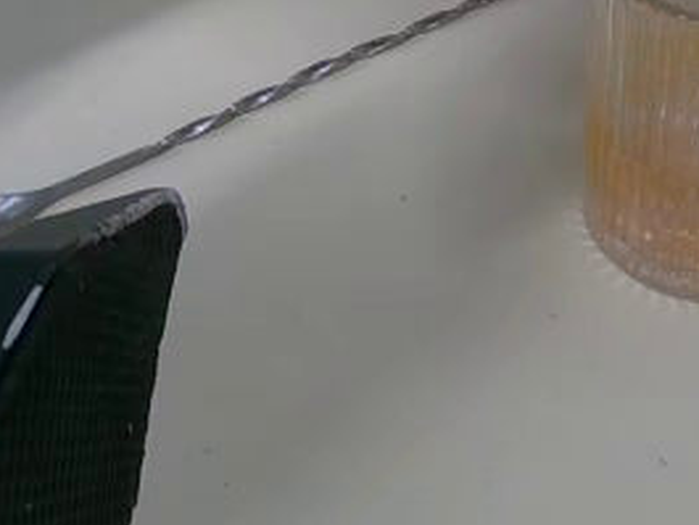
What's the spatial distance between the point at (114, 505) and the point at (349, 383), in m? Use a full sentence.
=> Taking depth into account, the point at (114, 505) and the point at (349, 383) are 0.175 m apart.
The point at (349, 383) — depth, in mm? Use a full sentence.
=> In camera coordinates, the point at (349, 383) has a depth of 261 mm.
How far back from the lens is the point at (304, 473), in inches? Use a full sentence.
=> Seen from the camera, the point at (304, 473) lies at a depth of 9.7 in.
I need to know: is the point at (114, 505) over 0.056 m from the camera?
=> Yes.
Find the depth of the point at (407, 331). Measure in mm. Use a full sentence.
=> The z-distance from the camera to the point at (407, 331) is 268 mm.
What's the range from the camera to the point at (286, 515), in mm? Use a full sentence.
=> The depth of the point at (286, 515) is 242 mm.
